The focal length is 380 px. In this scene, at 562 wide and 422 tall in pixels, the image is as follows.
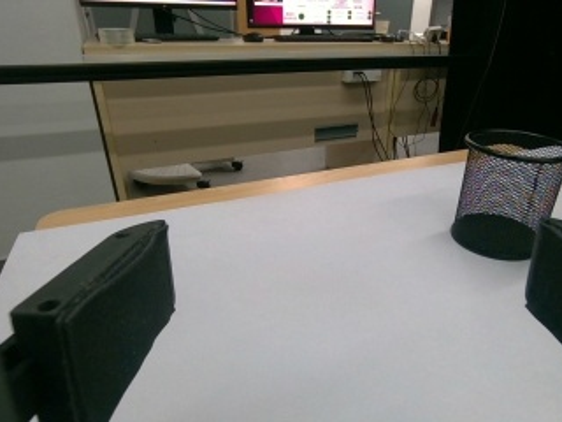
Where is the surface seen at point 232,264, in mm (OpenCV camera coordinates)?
(-41, 47, 336)

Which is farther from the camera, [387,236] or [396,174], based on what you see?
[396,174]

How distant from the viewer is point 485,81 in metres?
1.371

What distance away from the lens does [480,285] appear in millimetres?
297

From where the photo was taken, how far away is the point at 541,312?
0.085 meters

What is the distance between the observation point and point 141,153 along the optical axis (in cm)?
142.9

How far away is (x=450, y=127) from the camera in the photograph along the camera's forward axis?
59.31 inches

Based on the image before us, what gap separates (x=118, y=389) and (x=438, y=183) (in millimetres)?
490

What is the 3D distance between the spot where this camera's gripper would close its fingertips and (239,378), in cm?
15.2

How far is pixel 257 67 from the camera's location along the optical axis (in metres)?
1.115

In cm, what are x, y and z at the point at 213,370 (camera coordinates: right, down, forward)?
(-4.0, 9.6, 23.2)

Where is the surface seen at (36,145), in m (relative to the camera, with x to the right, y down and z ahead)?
(-0.771, -0.208, 1.258)

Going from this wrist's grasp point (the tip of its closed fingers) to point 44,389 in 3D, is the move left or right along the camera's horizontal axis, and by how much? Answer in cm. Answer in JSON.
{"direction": "left", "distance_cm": 5.4}

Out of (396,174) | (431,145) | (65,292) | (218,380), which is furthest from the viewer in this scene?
(431,145)

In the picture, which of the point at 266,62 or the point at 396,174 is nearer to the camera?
the point at 396,174

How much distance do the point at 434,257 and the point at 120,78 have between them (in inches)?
37.72

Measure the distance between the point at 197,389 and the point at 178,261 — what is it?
0.142 meters

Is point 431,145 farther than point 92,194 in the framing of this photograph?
Yes

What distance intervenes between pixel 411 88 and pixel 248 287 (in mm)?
1633

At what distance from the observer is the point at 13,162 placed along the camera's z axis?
125.7 cm

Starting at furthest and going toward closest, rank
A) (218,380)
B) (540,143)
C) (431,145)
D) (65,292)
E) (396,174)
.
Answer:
(431,145) → (396,174) → (540,143) → (218,380) → (65,292)

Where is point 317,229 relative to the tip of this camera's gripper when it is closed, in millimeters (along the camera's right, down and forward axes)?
(19, 11, 277)

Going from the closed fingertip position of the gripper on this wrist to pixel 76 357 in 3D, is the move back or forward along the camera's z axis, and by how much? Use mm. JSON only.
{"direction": "back", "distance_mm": 51}

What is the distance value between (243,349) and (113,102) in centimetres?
127.3

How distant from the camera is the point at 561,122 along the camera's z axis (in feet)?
4.369

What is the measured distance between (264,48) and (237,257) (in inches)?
48.11

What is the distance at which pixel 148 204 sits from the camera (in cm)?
49.3
